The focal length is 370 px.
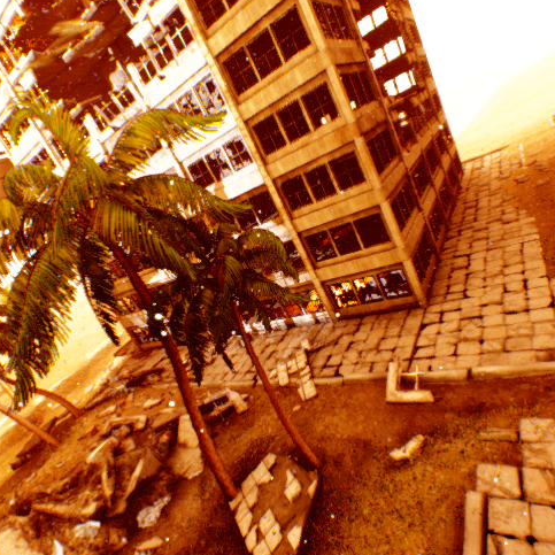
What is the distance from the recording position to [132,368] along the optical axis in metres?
30.5

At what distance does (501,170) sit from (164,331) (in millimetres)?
33218

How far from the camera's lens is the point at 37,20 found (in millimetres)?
24068

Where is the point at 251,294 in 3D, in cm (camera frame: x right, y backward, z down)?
(-69, -967, 46)

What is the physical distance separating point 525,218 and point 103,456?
25.4m

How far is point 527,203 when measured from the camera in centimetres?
2319

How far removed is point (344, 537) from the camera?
366 inches

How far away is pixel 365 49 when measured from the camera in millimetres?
19296

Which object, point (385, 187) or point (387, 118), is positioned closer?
point (385, 187)

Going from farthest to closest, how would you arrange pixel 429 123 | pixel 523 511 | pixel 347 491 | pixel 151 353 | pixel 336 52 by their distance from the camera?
pixel 151 353 → pixel 429 123 → pixel 336 52 → pixel 347 491 → pixel 523 511

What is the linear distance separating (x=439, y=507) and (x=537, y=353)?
676cm

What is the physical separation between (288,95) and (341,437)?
14129 mm

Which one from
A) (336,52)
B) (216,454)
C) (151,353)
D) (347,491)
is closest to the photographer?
(347,491)

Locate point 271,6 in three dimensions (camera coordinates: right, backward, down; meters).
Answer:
(-0.22, -14.79, -10.88)

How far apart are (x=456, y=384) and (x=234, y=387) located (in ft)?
36.0

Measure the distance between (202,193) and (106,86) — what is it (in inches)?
1122

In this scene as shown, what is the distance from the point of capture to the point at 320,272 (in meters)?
19.9

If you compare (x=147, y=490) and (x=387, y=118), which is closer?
(x=147, y=490)

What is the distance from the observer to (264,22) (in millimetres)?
15313

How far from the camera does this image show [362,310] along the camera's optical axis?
65.4 ft

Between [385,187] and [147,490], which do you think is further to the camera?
[385,187]

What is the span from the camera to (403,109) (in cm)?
3077

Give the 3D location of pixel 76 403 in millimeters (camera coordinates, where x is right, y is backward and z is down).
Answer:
(-17106, -31382, 10776)
